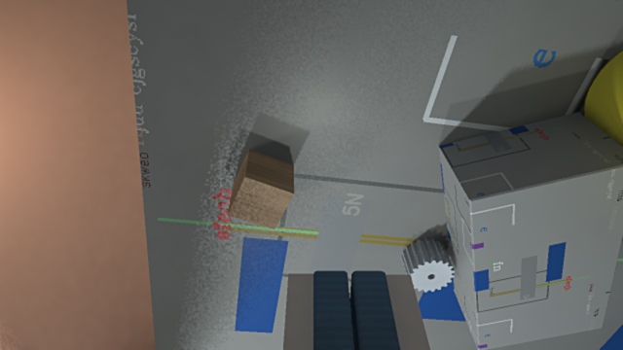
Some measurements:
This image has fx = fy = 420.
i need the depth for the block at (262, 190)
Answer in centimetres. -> 23.5 centimetres
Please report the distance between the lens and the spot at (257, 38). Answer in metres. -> 0.216 metres
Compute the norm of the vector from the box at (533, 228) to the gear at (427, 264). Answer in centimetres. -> 7.9 centimetres
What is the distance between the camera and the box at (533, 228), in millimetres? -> 226 millimetres
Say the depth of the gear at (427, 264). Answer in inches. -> 11.3 inches
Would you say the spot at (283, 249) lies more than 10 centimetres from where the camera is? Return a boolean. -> true
